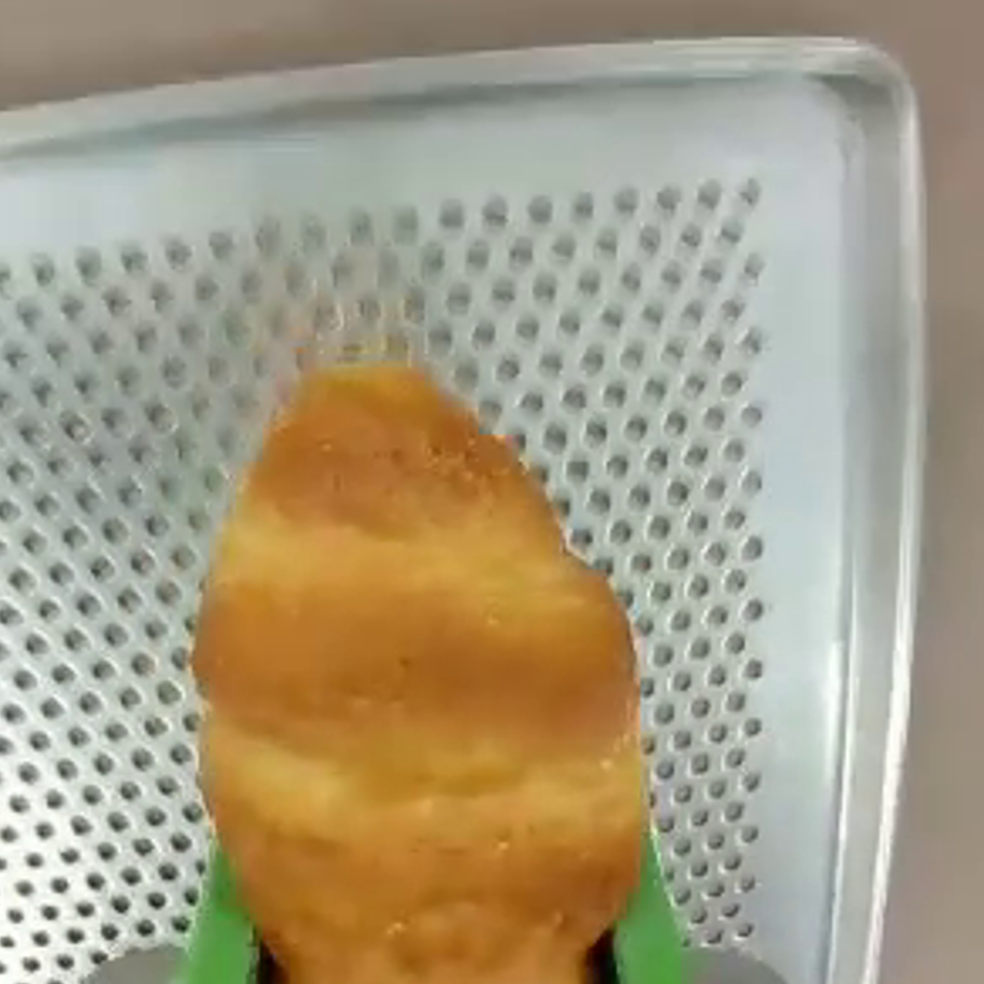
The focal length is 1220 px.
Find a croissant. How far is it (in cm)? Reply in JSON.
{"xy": [419, 736], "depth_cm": 10.8}
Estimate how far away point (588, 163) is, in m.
0.214
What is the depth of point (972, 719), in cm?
26.7
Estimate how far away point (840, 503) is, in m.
0.243
